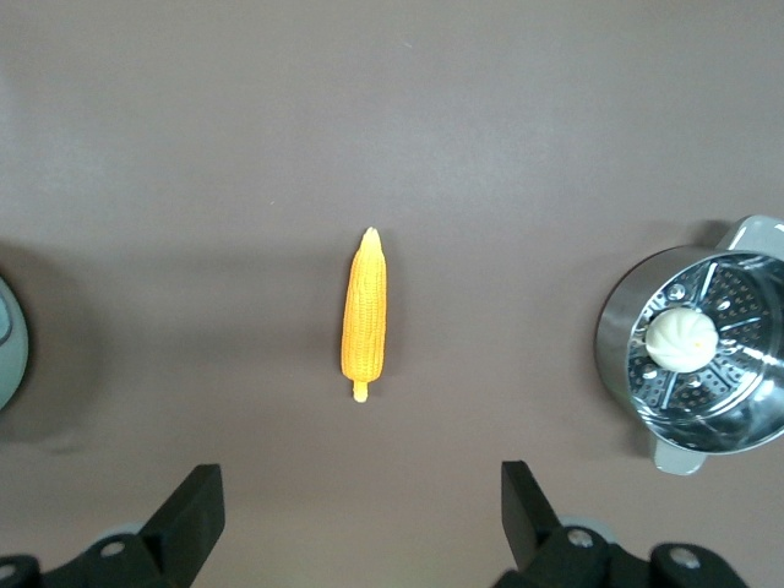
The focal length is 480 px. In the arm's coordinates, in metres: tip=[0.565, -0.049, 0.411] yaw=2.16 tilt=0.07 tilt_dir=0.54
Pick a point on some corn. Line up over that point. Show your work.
Corn: pixel (363, 319)
Going straight down, the gripper lands at: (383, 286)
Error right in the picture ≈ -0.023 m
Error up in the picture ≈ -0.036 m
Picture right, in the arm's axes = (cos(yaw), sin(yaw)) = (cos(2.16), sin(2.16)) = (-0.556, 0.831)
Picture up, in the arm's axes = (-sin(yaw), cos(yaw)) = (-0.831, -0.556)
Move = error right * picture right + error up * picture up = -0.023 * (-0.556, 0.831) + (-0.036) * (-0.831, -0.556) = (0.043, 0.001) m
Target = tip + move = (0.565, -0.049) + (0.043, 0.001) = (0.608, -0.048) m
Distance to move = sqrt(0.043^2 + 0.001^2) = 0.043 m
Lined up to begin with (within 0.02 m)? 0.043 >= 0.02, so no
